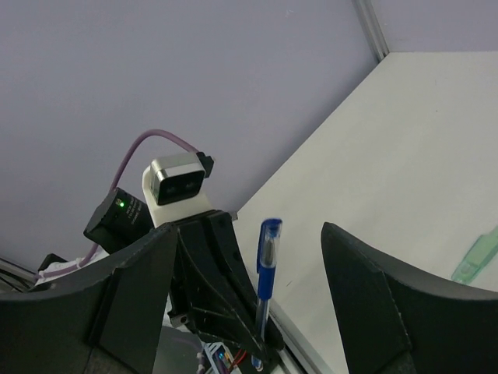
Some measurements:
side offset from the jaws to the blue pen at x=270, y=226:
right 0.013m
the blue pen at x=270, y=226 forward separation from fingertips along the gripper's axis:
0.019m
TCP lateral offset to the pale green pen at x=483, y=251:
right 0.325m
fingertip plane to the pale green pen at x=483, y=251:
0.123m
